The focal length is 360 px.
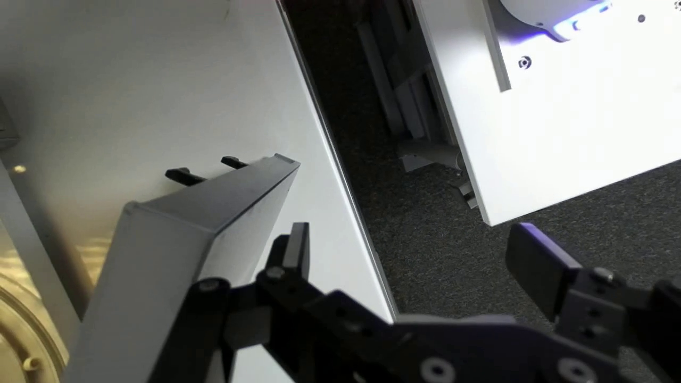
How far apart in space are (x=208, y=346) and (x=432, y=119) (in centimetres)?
114.7

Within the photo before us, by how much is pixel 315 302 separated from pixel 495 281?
1414 millimetres

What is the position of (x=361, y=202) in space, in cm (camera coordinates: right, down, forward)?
(9.4, 4.2, 129.3)

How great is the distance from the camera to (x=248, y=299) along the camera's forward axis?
0.112 meters

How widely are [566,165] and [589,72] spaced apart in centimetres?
12.6

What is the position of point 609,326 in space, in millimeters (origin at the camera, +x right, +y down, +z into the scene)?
(65, 32, 86)

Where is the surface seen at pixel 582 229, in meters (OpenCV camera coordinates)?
(0.891, 0.137, 1.311)

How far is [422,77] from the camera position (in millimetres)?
1127

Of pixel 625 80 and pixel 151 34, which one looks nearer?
pixel 151 34

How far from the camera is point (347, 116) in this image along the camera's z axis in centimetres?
124.0

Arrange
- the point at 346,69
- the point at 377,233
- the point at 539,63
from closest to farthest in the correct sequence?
the point at 539,63 < the point at 346,69 < the point at 377,233

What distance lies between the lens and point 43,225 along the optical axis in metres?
0.368

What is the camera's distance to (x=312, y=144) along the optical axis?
0.354 meters

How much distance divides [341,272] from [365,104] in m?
0.943

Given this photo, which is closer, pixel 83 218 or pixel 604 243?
pixel 83 218

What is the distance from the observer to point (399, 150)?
44.68 inches

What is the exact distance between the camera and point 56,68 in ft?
1.126

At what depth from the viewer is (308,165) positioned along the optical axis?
35.7cm

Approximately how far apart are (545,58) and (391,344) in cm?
51.8

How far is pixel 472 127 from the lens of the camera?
1.637 ft

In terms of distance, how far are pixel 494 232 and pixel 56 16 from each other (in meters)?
1.316

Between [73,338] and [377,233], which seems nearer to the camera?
[73,338]

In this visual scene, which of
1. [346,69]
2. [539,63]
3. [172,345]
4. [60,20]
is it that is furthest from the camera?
[346,69]
